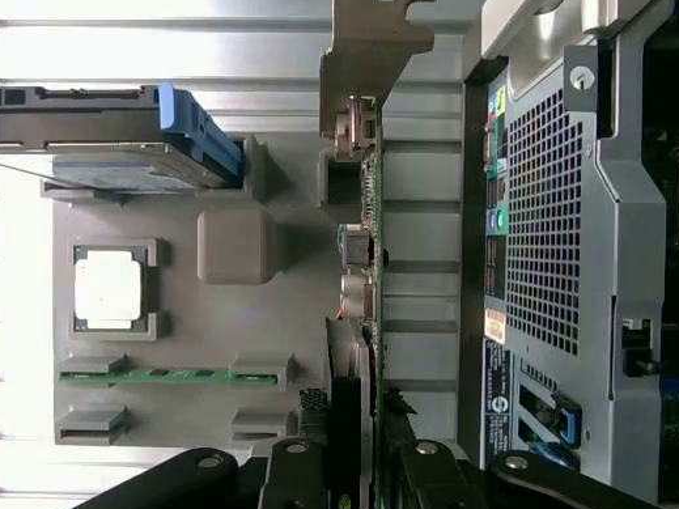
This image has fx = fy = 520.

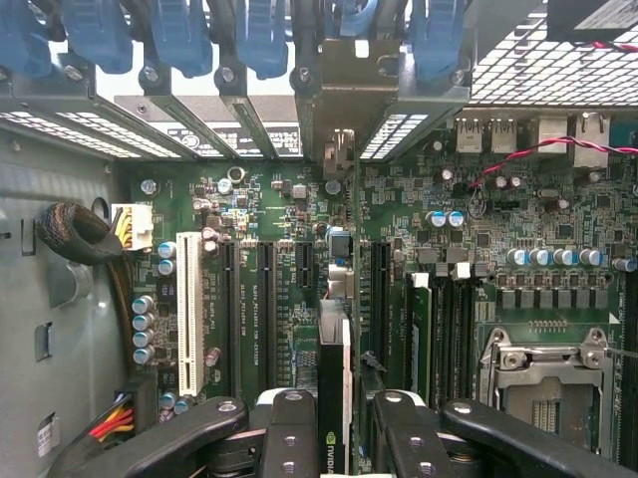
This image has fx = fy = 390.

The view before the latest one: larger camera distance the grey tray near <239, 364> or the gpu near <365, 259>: The grey tray
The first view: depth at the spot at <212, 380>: 317 mm
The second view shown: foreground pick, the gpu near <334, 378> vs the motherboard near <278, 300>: The gpu
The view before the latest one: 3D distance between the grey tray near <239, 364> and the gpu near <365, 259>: 197 mm
